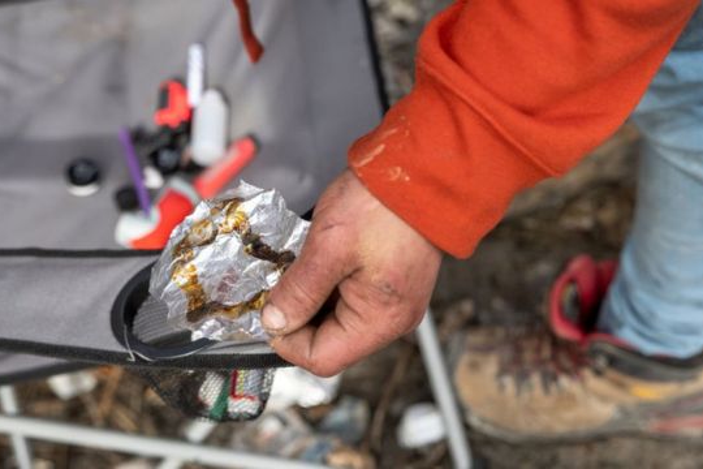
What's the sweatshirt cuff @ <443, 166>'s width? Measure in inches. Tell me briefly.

Maybe 3.7 inches.

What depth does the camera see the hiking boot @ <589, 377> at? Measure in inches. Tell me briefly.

51.4 inches.

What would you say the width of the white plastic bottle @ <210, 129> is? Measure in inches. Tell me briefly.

It measures about 1.1 inches.

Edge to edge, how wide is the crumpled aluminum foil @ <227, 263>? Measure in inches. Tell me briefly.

Approximately 2.9 inches.

